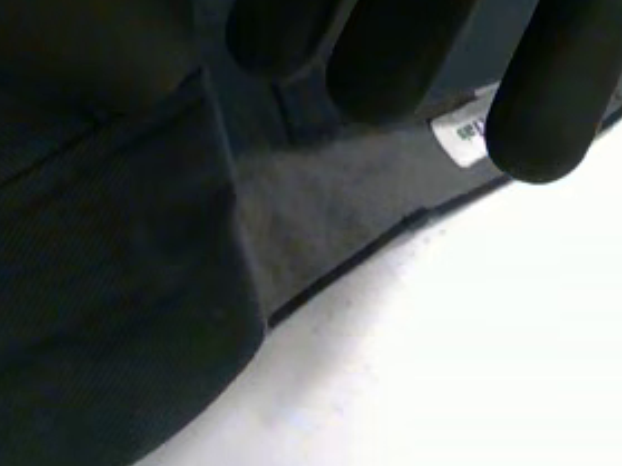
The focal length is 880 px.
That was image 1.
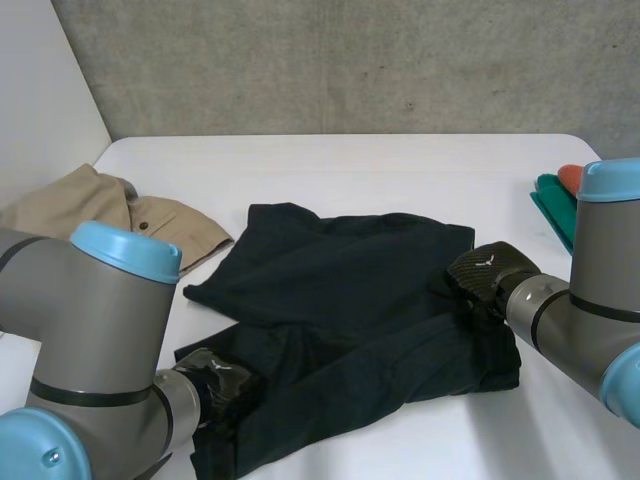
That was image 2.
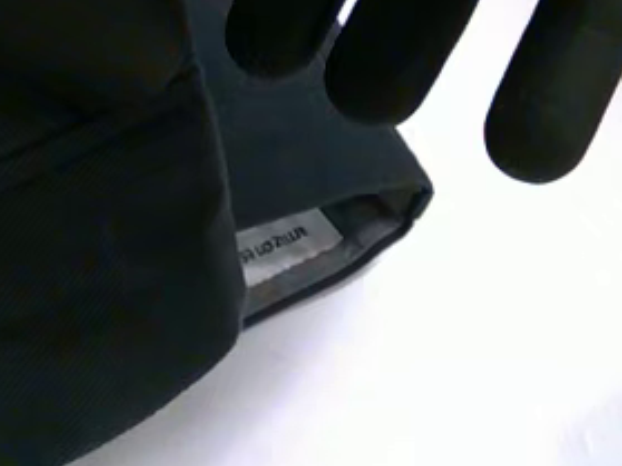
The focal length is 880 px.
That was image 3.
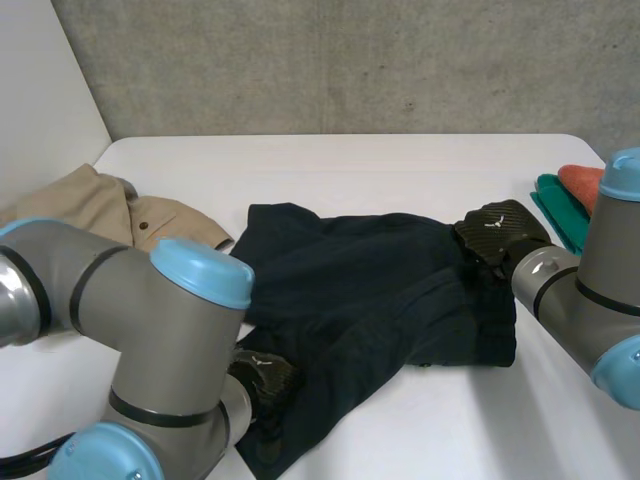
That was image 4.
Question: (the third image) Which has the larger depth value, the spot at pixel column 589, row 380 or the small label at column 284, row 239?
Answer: the spot at pixel column 589, row 380

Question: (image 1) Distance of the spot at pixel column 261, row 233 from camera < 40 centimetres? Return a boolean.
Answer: true

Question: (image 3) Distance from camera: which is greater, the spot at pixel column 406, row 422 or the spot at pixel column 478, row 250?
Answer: the spot at pixel column 478, row 250

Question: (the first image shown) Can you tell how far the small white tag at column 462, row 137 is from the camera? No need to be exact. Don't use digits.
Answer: twenty-six centimetres

